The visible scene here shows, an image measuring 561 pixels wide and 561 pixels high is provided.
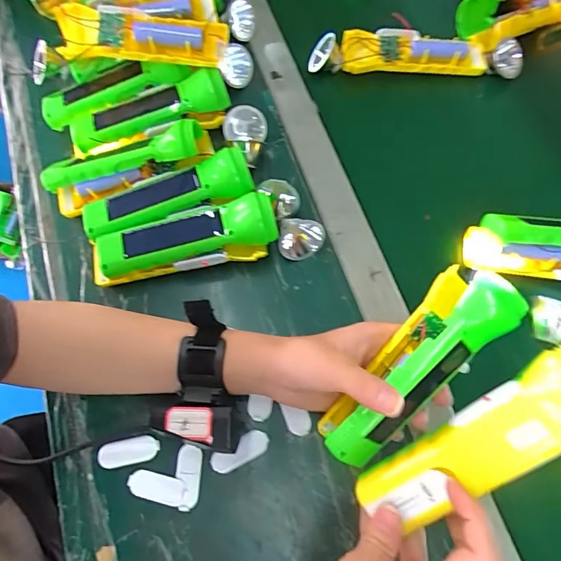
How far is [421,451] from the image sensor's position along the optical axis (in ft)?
0.87

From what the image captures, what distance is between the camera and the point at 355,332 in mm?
317

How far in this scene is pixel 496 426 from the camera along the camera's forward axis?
246 mm

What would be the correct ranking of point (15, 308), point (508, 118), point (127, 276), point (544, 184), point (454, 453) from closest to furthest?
point (454, 453) < point (15, 308) < point (127, 276) < point (508, 118) < point (544, 184)

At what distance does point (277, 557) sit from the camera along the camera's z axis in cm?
33.1

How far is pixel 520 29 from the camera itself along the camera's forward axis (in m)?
0.49

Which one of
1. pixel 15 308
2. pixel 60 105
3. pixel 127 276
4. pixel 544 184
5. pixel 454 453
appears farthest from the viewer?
pixel 544 184

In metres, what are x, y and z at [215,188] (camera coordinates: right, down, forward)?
(-0.061, -0.086, 0.389)

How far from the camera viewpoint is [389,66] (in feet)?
1.55

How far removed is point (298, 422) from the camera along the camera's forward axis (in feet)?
1.18

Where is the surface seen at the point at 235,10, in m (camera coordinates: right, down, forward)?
(-0.051, -0.307, 0.473)

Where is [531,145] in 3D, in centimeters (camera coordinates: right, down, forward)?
(34.2, -18.4, 56.6)

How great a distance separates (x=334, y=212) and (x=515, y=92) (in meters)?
0.30

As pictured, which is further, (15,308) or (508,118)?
(508,118)

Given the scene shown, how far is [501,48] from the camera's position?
0.47 m

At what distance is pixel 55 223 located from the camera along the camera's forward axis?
16.77 inches

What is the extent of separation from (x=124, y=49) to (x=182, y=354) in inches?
11.88

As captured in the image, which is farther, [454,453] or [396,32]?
[396,32]

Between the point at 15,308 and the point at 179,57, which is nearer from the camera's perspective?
the point at 15,308

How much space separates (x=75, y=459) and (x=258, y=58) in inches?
17.95

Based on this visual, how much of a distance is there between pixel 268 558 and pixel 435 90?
1.714 ft

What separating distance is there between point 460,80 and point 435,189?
181 mm

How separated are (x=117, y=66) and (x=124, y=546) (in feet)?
1.49
